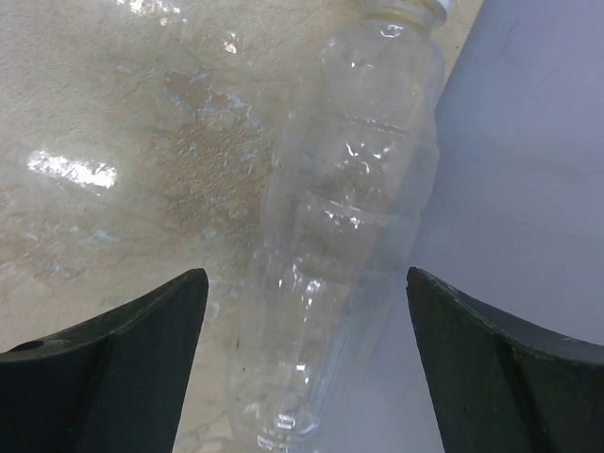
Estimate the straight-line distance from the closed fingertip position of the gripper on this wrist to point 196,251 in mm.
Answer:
60

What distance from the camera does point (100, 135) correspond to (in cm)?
14.5

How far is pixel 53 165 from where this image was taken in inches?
5.67

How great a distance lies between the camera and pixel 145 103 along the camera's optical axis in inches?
5.70

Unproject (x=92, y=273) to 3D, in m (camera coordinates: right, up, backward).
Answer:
(-0.098, -0.018, -0.166)

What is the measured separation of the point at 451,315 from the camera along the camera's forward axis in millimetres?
103

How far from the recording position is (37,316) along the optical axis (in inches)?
6.56

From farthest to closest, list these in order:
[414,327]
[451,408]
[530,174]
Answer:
1. [530,174]
2. [414,327]
3. [451,408]

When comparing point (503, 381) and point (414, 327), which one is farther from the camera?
point (414, 327)

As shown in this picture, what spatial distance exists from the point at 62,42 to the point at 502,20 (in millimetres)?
189

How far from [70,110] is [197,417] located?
0.177 m

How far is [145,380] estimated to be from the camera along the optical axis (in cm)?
9.5

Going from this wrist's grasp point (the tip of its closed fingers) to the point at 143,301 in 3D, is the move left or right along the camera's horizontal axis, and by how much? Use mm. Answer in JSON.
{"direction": "left", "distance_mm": 46}

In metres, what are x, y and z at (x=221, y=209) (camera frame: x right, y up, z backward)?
(-0.041, 0.010, -0.172)

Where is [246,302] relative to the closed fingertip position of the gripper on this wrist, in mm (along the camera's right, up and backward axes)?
(-32, -19, -47)

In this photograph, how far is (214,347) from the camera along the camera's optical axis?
202 mm

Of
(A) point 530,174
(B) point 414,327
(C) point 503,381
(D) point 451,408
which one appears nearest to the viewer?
(C) point 503,381

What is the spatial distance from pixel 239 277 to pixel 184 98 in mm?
88

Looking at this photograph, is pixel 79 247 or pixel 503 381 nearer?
pixel 503 381

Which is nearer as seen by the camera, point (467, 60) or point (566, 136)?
point (566, 136)

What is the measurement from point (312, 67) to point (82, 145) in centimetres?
9.8

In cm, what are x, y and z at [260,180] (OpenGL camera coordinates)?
(-2.3, 2.4, -17.1)

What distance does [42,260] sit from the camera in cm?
15.7

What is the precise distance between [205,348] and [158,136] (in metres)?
0.114

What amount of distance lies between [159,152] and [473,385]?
140 mm

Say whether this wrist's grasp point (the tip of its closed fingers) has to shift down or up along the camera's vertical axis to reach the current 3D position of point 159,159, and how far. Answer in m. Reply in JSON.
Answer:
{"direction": "up", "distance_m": 0.049}

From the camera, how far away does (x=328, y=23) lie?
0.500 feet
